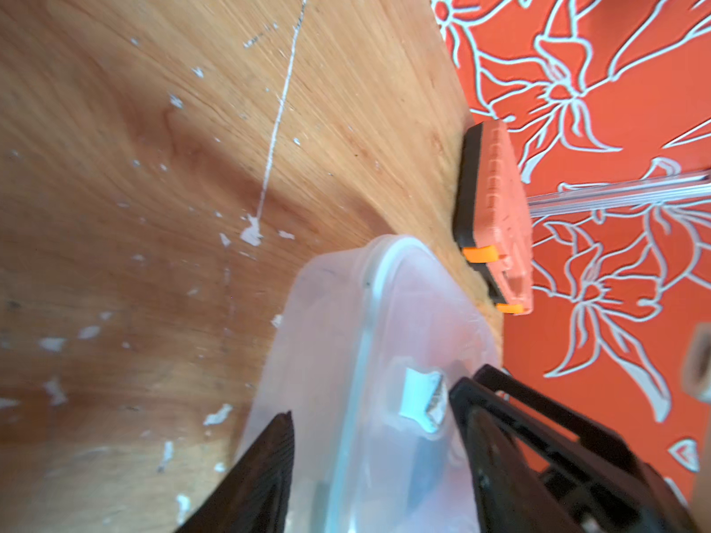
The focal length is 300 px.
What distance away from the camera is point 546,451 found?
0.122m

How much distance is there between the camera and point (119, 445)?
107mm

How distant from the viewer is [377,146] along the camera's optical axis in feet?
0.800

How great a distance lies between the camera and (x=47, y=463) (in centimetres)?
9.5

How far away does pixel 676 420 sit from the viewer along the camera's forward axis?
434 mm

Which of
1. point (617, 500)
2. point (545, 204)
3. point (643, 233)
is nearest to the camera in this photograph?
point (617, 500)

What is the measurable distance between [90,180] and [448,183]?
1.130ft

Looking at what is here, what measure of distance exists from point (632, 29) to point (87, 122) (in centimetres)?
56.7

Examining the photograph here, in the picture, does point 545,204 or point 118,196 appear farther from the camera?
point 545,204

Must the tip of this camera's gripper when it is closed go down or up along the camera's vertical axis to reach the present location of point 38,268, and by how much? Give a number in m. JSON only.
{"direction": "up", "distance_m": 0.047}

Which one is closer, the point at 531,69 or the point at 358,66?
the point at 358,66

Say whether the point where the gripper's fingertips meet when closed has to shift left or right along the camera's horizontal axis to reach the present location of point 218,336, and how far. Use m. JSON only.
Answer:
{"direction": "left", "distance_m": 0.066}

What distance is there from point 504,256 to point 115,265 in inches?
15.03

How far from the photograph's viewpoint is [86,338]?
10.2 centimetres

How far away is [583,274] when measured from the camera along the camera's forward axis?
1.912 feet

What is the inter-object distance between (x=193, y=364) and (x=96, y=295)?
4.0 cm

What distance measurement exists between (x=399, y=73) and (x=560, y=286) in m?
0.548

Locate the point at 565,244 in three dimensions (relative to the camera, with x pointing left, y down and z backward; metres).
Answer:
(-0.464, -0.045, -0.624)

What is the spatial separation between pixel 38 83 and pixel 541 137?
0.644m

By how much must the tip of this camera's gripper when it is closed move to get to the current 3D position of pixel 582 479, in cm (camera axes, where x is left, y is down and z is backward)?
(-8.0, 2.9, -1.5)

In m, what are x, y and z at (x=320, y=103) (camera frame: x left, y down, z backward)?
(0.021, -0.098, -0.192)

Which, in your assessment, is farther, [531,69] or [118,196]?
[531,69]

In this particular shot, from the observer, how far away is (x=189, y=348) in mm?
125

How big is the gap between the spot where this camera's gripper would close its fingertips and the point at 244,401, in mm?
74

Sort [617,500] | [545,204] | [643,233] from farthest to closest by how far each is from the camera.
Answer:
[545,204] > [643,233] > [617,500]

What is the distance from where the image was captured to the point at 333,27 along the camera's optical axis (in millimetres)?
206

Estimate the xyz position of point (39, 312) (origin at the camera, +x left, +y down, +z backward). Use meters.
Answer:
(0.091, 0.012, -0.094)
